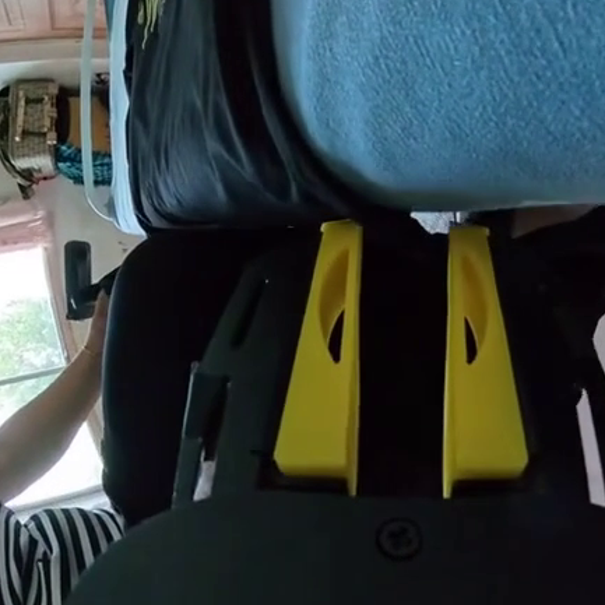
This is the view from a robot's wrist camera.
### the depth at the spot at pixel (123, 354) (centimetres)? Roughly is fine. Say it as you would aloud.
Forty-eight centimetres

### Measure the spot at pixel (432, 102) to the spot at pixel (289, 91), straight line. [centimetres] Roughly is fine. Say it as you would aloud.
Seven centimetres

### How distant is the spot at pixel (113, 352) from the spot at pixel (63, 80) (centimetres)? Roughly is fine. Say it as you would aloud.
Two hundred ninety-three centimetres

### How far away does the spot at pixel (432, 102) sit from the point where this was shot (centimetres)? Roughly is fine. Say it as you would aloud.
Ten centimetres

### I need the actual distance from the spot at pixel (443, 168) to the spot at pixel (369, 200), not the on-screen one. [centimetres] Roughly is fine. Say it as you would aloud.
Five centimetres

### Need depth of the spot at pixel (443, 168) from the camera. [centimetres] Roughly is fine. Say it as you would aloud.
Twelve centimetres

